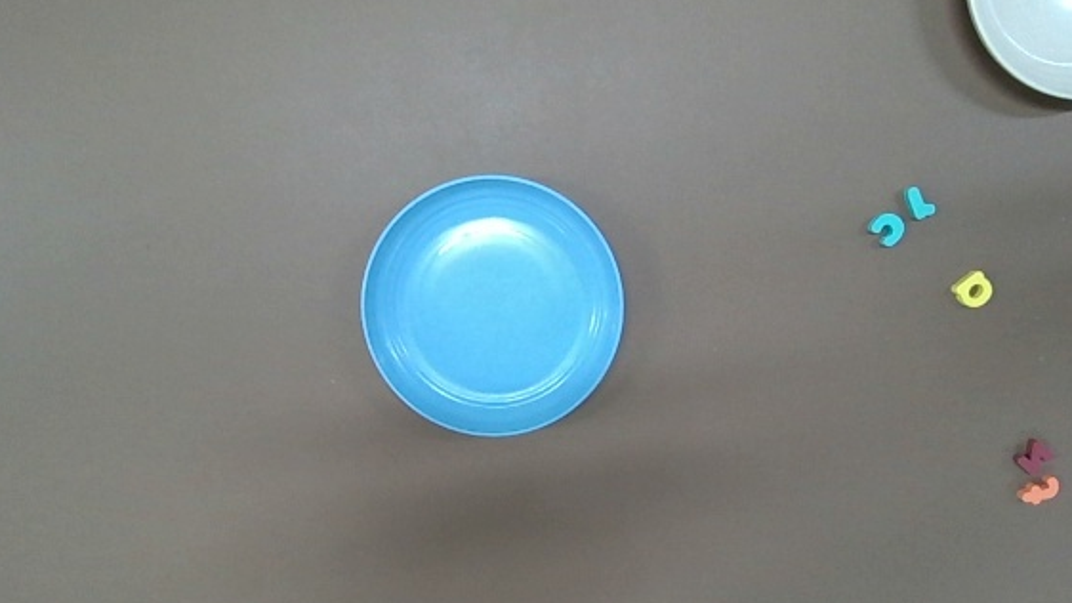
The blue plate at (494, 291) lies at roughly 57 cm from the camera.
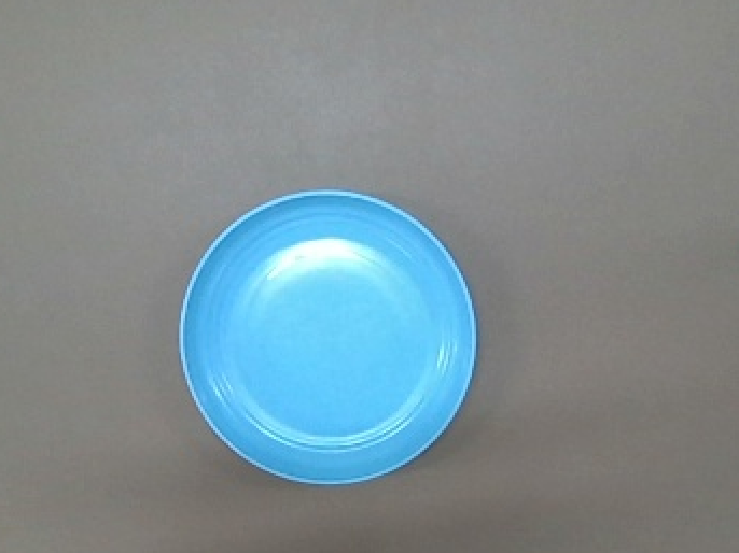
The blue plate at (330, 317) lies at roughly 57 cm from the camera.
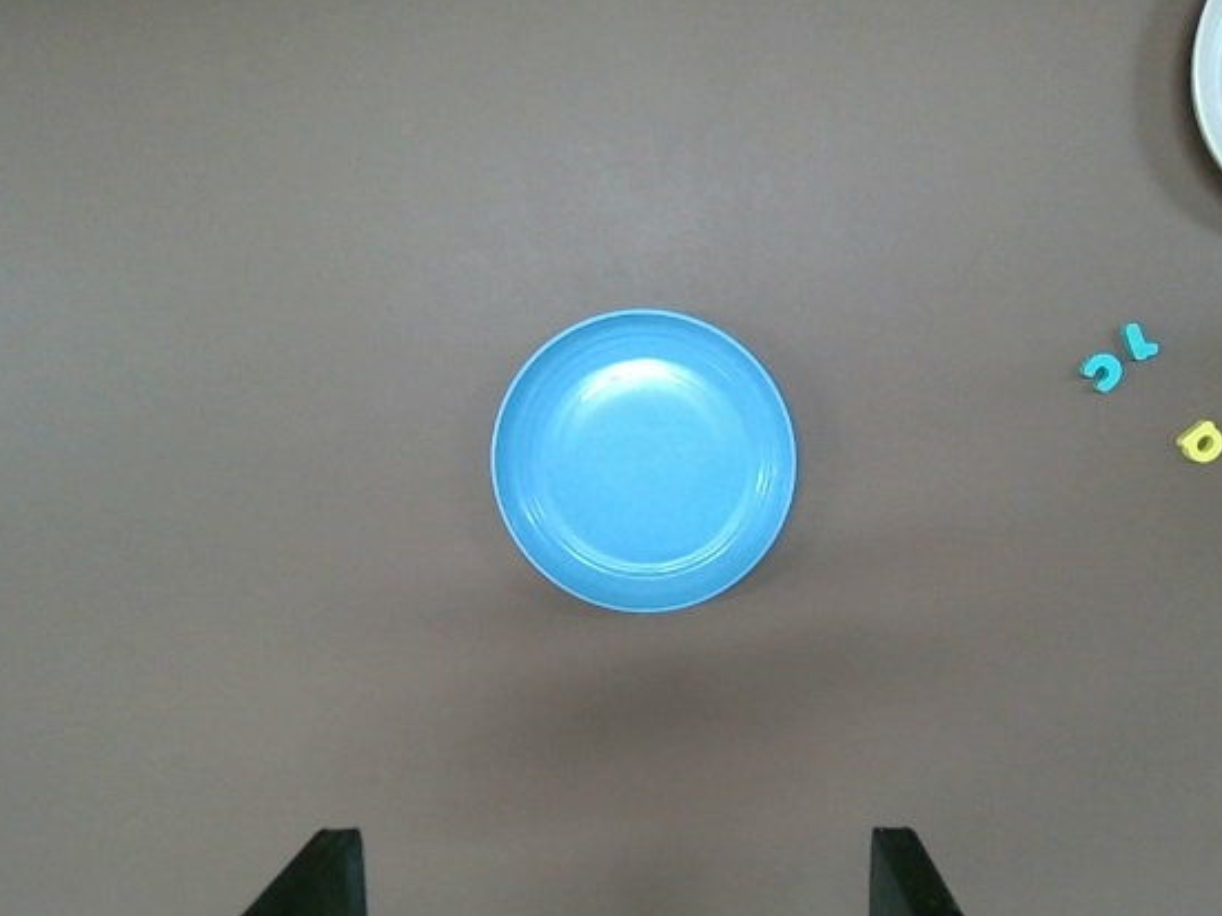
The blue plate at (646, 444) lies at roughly 57 cm from the camera.
